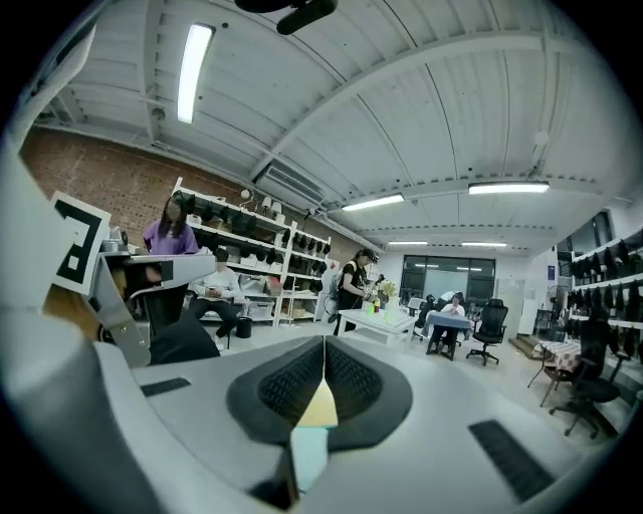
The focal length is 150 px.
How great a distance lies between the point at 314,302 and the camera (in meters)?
3.482

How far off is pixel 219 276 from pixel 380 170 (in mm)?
2845

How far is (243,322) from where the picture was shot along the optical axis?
1.985 m

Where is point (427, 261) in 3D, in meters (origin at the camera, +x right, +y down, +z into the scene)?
(3.759, 0.009, 4.939)

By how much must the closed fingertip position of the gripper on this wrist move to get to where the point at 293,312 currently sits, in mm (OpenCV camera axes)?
(-611, 993, 2860)

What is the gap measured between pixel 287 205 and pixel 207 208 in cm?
182.7

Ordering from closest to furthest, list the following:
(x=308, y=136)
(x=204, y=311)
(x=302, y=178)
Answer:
(x=204, y=311), (x=308, y=136), (x=302, y=178)

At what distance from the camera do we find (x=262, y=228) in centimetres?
298.5

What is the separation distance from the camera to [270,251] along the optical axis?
8.414ft

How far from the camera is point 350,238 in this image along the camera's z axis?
5158mm

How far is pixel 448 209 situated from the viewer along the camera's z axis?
8.735 ft

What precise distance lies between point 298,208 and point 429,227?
3.609m

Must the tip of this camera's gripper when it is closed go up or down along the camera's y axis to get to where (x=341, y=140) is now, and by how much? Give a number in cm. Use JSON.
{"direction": "up", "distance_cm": 171.8}

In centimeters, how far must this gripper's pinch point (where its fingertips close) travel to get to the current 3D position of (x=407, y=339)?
198.4

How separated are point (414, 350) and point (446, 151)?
3255mm

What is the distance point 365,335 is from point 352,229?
14.729 ft

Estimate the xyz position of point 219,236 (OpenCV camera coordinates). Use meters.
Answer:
(-1.556, -0.370, 1.987)

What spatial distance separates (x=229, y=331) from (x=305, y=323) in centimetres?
183.9

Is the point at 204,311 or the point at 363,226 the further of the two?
the point at 363,226

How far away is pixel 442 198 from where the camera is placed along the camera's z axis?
7.864ft

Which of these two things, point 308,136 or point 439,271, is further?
point 439,271

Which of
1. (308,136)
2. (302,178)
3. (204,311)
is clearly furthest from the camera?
(302,178)

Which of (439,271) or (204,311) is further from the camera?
(439,271)

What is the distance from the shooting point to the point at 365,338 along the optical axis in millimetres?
1308

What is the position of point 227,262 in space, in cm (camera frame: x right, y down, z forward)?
(-144.5, 1.9, 205.1)

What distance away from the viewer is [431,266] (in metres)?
4.834

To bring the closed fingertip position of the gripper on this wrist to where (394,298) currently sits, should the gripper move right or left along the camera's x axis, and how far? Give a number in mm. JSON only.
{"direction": "right", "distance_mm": 611}
